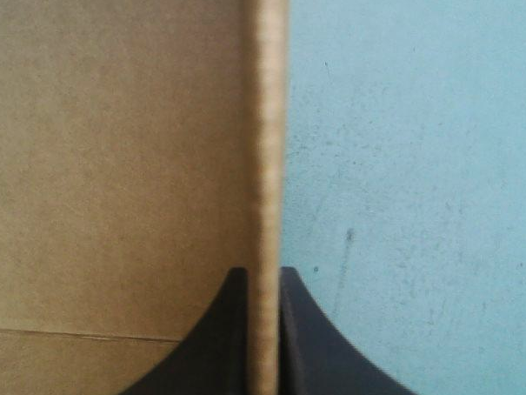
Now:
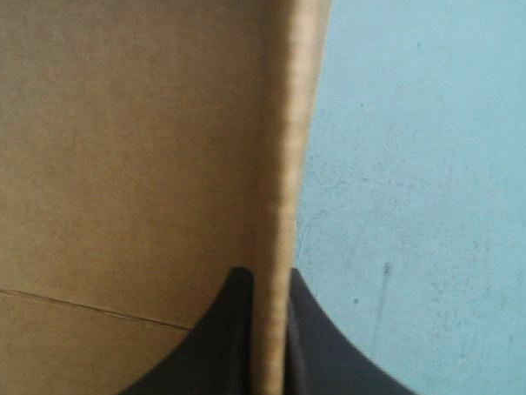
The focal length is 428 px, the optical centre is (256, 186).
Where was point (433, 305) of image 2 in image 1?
[399, 272]
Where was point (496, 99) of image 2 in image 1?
[477, 47]
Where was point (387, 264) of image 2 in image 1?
[350, 230]
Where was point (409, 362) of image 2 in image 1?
[372, 329]
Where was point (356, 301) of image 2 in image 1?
[316, 269]
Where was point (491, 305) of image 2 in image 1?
[463, 270]
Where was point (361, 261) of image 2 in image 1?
[322, 228]
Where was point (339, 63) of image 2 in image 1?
[302, 19]
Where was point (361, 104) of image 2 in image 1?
[325, 63]
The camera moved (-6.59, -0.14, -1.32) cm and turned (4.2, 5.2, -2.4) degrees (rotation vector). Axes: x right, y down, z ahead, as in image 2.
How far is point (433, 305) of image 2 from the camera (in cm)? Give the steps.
In image 1: (399, 272)
Lens distortion: small
Corrected for the turn = (399, 272) rotated by (-4.2, -5.2, 2.4) degrees = (355, 308)
Parallax in x = 355 - 433 = -78 px
Pixels from centre = 355 - 256 = 99 px
Depth = (focal length · move right - pixels from centre · move ahead) / parallax = (428 · (-6.59) - 99 · (-1.32)) / (-78) = (-2820.52 - (-130.68)) / (-78) = -2689.84 / (-78) = 34.5 cm
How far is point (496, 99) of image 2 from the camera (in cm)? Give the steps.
In image 1: (477, 47)
Lens distortion: small
Corrected for the turn = (477, 47) rotated by (-4.2, -5.2, 2.4) degrees = (431, 94)
Parallax in x = 431 - 496 = -65 px
Pixels from centre = 431 - 256 = 175 px
Depth = (focal length · move right - pixels from centre · move ahead) / parallax = (428 · (-6.59) - 175 · (-1.32)) / (-65) = (-2820.52 - (-231)) / (-65) = -2589.52 / (-65) = 39.8 cm
